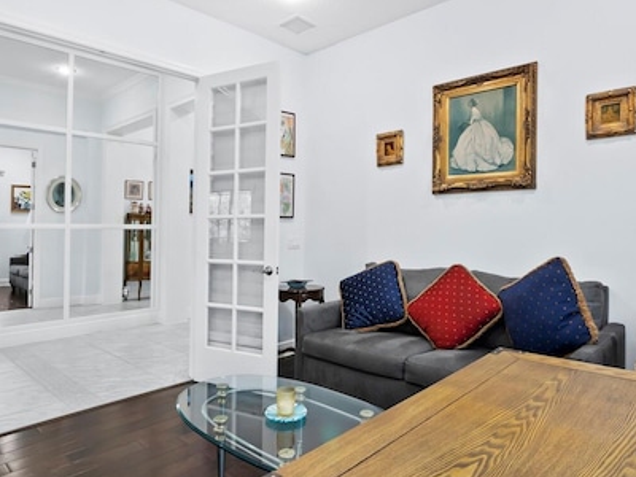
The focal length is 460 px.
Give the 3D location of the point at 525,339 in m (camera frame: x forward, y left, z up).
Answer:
(2.46, -1.09, -0.53)

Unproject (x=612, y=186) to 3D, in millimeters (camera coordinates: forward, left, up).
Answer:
(2658, -1698, 300)

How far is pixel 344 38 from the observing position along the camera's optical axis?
4049 millimetres

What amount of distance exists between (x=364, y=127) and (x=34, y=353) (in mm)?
3473

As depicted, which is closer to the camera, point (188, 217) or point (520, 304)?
point (520, 304)

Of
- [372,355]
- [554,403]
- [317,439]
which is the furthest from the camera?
[372,355]

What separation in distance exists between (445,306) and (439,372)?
1.71 feet

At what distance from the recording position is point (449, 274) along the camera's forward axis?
2955mm

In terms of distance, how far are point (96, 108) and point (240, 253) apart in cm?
407

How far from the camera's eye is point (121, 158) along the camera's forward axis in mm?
5724

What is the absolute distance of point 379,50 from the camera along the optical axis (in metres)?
3.81

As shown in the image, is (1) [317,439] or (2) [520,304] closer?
(1) [317,439]

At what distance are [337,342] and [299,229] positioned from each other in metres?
1.62

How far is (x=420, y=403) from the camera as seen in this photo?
1126 millimetres

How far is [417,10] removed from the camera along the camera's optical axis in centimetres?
351

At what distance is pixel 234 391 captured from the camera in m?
2.21

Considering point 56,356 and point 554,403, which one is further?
point 56,356

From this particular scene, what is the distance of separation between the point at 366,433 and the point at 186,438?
75.0 inches

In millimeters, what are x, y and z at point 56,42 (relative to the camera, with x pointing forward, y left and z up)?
(2895, 1654, 1245)

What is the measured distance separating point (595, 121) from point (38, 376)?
164 inches

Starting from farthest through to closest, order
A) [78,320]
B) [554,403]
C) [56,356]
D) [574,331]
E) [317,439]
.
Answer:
[78,320] → [56,356] → [574,331] → [317,439] → [554,403]

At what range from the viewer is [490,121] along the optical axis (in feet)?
10.3

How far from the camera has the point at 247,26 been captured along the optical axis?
3826 mm
